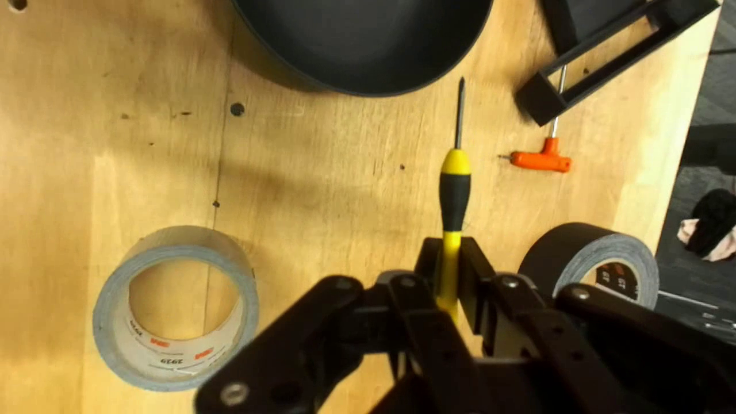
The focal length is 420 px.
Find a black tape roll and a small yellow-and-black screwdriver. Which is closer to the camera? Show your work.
Black tape roll: pixel (566, 253), depth ~ 37.1 cm
Small yellow-and-black screwdriver: pixel (454, 198), depth ~ 15.6 cm
Depths: 15.6 < 37.1
Closer: small yellow-and-black screwdriver
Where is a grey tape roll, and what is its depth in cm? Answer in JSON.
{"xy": [109, 304], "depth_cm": 24.9}
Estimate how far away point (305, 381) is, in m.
0.092
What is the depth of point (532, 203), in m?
0.396
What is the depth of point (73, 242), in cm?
28.0
